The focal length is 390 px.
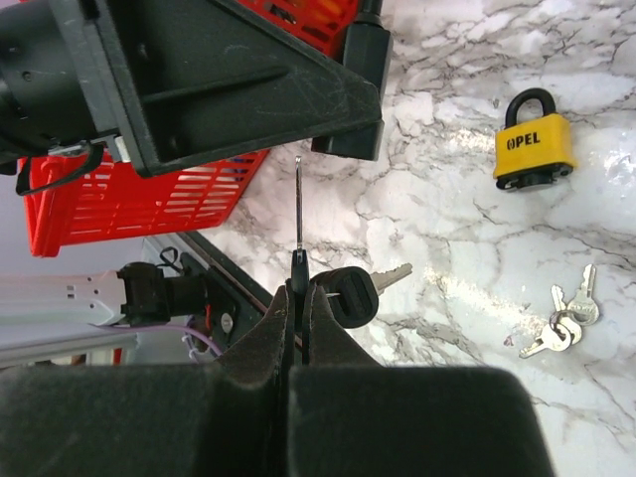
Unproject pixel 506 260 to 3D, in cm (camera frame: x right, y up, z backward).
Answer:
(14.1, -1.5, -29.6)

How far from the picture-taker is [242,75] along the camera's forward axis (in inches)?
5.18

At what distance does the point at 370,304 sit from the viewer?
0.176m

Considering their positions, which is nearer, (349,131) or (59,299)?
(349,131)

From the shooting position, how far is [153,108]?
127mm

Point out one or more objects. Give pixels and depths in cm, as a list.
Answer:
- key (298,263): 14.0 cm

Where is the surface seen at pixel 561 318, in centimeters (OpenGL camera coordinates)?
(16.7, -5.4, -26.7)

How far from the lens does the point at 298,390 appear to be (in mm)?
33

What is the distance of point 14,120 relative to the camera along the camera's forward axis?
0.152 m

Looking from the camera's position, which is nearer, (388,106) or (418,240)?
(418,240)

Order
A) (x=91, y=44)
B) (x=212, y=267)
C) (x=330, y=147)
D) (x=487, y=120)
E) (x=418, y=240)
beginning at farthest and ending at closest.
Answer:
(x=212, y=267) → (x=418, y=240) → (x=487, y=120) → (x=330, y=147) → (x=91, y=44)

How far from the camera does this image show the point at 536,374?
28.0cm

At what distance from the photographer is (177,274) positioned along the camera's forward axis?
2.259 feet

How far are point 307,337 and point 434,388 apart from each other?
0.209 ft

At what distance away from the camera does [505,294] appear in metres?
0.296

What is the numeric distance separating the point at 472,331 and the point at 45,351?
804 millimetres

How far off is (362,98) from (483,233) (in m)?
0.211

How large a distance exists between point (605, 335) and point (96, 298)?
51.9cm
